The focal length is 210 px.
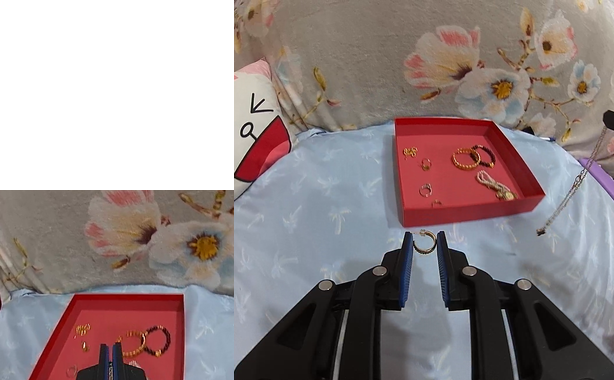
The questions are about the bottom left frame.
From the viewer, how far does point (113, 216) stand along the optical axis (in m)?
0.433

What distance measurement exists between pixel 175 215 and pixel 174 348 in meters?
0.252

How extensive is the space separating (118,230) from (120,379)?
1.308ft

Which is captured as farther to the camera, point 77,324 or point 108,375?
point 77,324

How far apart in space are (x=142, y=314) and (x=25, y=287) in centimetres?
41.8

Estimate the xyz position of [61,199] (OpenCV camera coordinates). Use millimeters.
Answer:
(-120, -191, 436)

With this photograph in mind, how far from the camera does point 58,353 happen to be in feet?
1.307

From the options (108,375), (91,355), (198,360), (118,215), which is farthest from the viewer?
(118,215)

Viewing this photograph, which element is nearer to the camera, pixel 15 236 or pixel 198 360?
pixel 198 360

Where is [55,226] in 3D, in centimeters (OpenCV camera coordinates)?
(-14.7, -14.3, 48.9)

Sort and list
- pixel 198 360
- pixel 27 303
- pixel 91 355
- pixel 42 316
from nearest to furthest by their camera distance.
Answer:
pixel 198 360, pixel 91 355, pixel 42 316, pixel 27 303

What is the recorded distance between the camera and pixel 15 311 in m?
0.545

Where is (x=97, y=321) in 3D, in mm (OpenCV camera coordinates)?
(-42, 79, 464)

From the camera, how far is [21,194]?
17.76 inches

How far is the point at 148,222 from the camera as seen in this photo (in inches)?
16.57

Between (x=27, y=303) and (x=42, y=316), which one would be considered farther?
(x=27, y=303)

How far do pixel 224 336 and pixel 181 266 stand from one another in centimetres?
18.2

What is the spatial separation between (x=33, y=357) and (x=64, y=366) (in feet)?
0.267

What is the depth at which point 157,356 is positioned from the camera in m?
0.363

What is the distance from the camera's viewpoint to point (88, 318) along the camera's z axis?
47.6cm

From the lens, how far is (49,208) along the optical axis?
0.461m

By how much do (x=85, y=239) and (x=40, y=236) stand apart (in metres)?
0.128

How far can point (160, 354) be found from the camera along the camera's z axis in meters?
0.364
